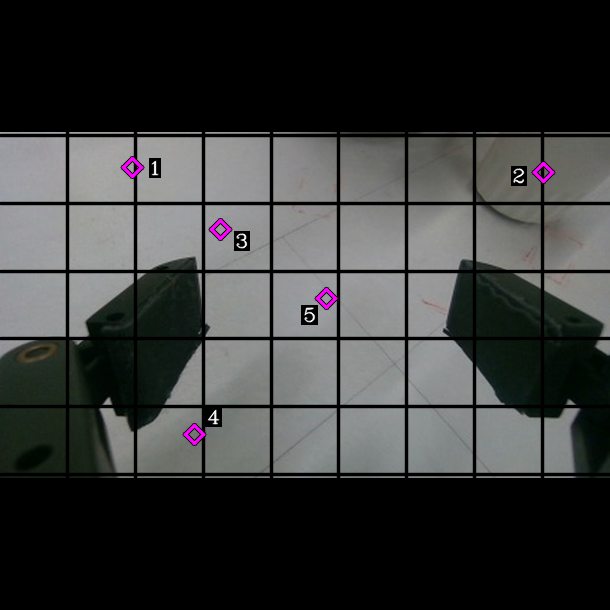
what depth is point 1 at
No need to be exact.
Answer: 20 centimetres
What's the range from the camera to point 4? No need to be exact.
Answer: 12 centimetres
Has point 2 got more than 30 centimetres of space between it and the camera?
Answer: no
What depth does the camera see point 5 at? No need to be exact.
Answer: 16 centimetres
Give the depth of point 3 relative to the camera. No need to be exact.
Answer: 18 centimetres
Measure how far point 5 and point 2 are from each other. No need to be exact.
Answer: 14 centimetres
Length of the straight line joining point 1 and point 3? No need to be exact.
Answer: 8 centimetres
